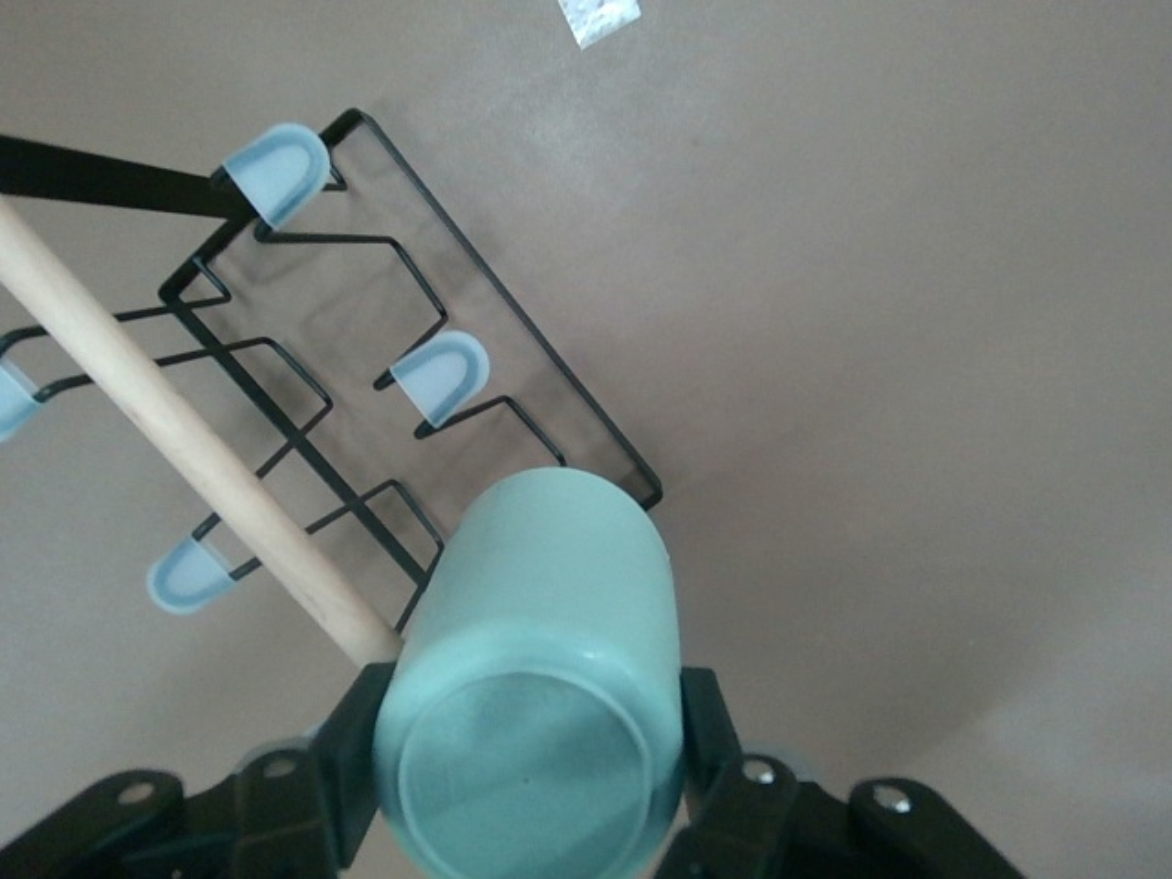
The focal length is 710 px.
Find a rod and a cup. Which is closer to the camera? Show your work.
Rod: at (174, 449), depth: about 17.4 cm
Cup: at (542, 680), depth: about 11.6 cm
Depths: 11.6 < 17.4
Closer to the camera: cup
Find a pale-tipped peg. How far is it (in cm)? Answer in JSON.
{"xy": [444, 378], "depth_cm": 19.6}
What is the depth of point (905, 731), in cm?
38.7
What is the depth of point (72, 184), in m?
0.207
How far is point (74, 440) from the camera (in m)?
0.359
